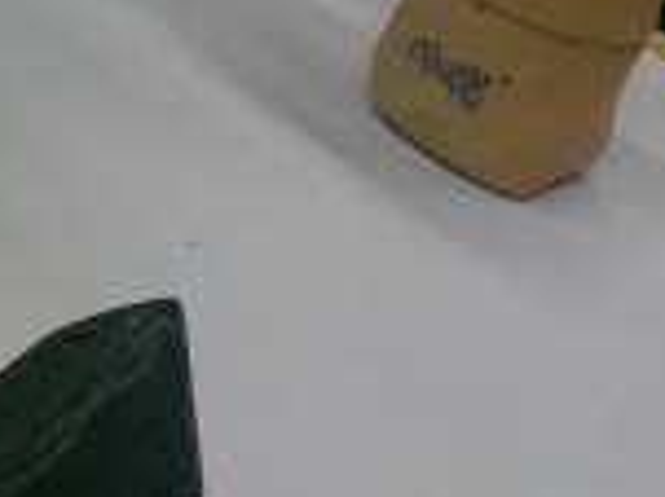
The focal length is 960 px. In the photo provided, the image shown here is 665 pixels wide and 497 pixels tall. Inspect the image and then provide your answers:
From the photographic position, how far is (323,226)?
0.905ft

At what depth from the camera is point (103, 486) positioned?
0.077 meters

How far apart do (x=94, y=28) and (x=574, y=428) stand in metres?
0.218

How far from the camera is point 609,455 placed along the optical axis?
0.718 ft

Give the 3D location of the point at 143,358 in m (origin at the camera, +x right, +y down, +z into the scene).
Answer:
(-0.015, 0.009, 0.085)

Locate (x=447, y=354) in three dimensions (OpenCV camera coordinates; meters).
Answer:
(0.029, 0.026, 0.239)

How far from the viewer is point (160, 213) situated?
0.873 ft

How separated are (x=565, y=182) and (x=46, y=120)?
0.165 m

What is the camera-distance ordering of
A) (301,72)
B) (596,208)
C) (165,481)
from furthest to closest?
(301,72) → (596,208) → (165,481)

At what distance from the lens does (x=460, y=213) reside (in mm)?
297

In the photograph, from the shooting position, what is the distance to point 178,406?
0.090 meters

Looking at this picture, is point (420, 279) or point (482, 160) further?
point (482, 160)

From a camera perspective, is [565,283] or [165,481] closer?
[165,481]

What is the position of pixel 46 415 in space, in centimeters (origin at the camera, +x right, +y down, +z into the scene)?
(-2.0, 1.2, 7.6)

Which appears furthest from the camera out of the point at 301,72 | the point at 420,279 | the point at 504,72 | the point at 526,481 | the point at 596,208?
the point at 301,72

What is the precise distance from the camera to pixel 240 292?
0.245 m

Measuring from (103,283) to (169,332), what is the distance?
0.502ft

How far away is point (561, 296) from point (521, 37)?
79 mm

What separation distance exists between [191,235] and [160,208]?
14 millimetres

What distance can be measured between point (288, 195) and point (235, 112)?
4.8 cm

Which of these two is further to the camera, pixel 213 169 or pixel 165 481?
pixel 213 169

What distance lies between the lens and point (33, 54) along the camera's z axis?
0.324 meters

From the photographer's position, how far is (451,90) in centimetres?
30.2
